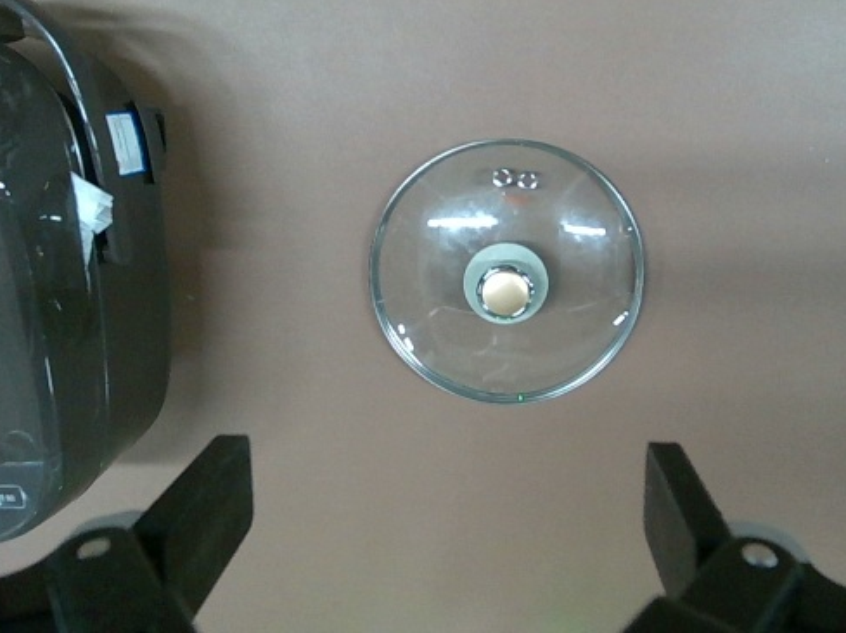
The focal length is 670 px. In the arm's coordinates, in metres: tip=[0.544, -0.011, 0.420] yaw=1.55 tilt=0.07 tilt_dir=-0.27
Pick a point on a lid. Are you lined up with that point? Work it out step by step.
Lid: pixel (507, 253)
Spot straight below the gripper: (488, 220)
Offset right in the image: about 0.016 m
Offset up in the image: about -0.024 m
Image right, in the arm's axes = (cos(yaw), sin(yaw)) = (cos(1.55), sin(1.55)) = (0.021, 1.000)
Image up, in the arm's axes = (-sin(yaw), cos(yaw)) = (-1.000, 0.021)
Move = offset right * image right + offset up * image up = 0.016 * (0.021, 1.000) + (-0.024) * (-1.000, 0.021) = (0.024, 0.015) m
New position = tip + move = (0.544, -0.011) + (0.024, 0.015) = (0.568, 0.004) m
Distance to move = sqrt(0.024^2 + 0.015^2) = 0.028 m
Lined up (within 0.02 m)? 0.028 >= 0.02, so no
